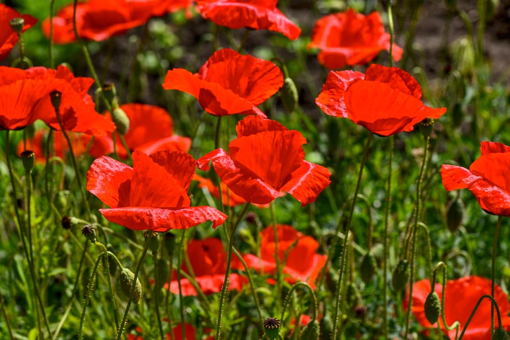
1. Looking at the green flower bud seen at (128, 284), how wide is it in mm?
12 mm
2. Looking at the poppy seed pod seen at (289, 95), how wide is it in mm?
12 mm
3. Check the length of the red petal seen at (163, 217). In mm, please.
60 mm
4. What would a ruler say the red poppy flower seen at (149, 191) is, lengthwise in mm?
74 mm
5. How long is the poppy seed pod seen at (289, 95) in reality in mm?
24 mm
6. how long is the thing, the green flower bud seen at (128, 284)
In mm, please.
20 mm
